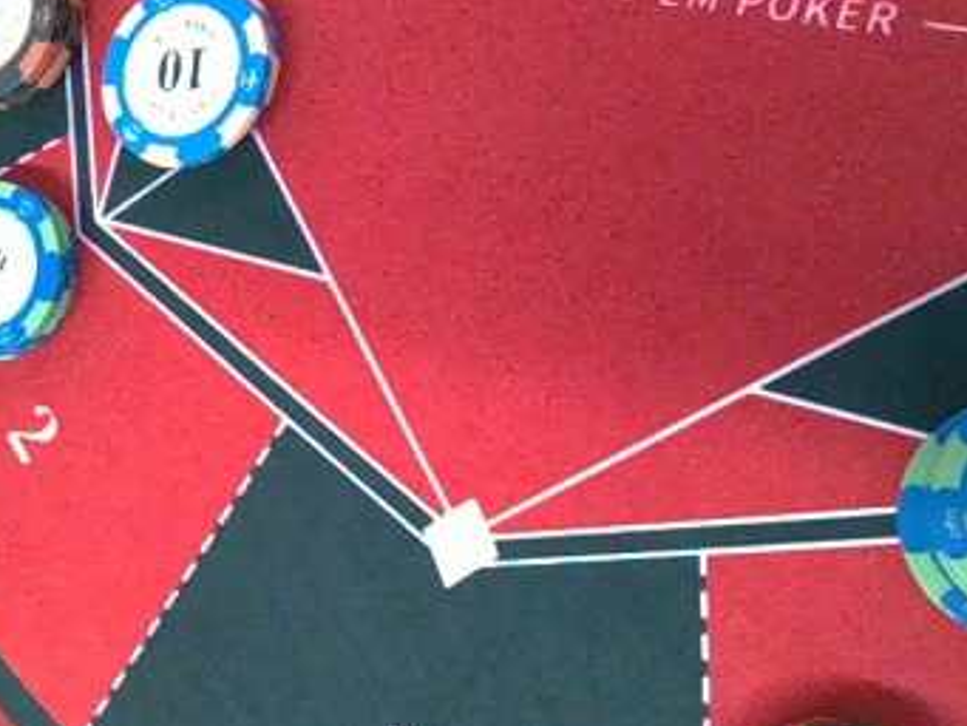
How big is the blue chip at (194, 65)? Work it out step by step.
Actual size ≈ 4.0 cm
Endpoints: (120, 140), (256, 4)
Apparent size = √((256 − 120)² + (140 − 4)²) = 192 px
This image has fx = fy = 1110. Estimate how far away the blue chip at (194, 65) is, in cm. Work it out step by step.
Distance = focal length × actual size / apparent size = 1110 × 4.0 / 192 = 23.1 cm
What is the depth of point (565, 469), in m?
0.209
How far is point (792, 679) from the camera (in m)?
0.192
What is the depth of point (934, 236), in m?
0.185
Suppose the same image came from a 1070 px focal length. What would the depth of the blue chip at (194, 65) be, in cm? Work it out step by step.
Distance = focal length × actual size / apparent size = 1070 × 4.0 / 192 = 22.3 cm
